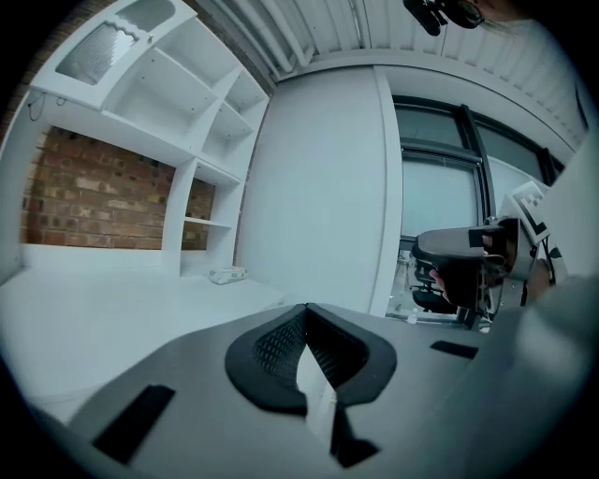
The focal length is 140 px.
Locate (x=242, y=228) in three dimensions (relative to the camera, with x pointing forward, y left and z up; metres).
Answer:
(1.098, 0.471, 0.074)

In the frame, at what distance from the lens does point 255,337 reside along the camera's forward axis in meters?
0.062

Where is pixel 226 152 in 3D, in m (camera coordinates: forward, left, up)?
(0.763, 0.478, 0.544)

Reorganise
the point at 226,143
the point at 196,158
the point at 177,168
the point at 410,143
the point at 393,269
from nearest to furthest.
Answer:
the point at 196,158, the point at 177,168, the point at 393,269, the point at 226,143, the point at 410,143

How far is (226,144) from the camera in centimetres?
76.9

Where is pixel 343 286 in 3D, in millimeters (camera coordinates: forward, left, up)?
(799, -250, -292)

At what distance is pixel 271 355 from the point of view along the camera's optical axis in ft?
0.216

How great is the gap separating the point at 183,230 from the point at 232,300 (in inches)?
23.23

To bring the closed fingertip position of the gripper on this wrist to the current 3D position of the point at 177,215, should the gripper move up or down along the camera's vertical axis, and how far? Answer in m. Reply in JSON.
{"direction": "up", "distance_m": 0.143}

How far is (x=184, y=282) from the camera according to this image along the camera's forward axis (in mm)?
446

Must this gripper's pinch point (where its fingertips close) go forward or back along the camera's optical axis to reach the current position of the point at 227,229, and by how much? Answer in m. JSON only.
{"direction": "forward", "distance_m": 0.592}

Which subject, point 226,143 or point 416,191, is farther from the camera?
point 416,191

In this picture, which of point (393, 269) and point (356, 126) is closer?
point (393, 269)

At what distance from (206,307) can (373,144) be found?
3.875 feet

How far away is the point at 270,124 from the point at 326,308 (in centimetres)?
150.3

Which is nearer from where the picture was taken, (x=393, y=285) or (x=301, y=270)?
(x=301, y=270)

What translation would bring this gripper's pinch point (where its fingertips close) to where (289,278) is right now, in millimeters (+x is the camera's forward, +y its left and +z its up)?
(816, 83, -219)

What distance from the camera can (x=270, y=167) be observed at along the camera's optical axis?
1.038m

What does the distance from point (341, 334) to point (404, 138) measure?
1.495 m

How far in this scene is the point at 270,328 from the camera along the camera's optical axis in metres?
0.071

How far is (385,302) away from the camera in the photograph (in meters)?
0.690

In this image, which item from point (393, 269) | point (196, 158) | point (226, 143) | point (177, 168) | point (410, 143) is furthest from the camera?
point (410, 143)

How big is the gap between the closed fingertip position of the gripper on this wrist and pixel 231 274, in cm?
55.5

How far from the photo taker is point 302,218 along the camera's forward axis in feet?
2.999

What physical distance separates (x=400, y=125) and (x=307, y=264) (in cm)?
163.3

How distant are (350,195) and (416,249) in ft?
2.429

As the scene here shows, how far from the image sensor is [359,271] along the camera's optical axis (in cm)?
77.0
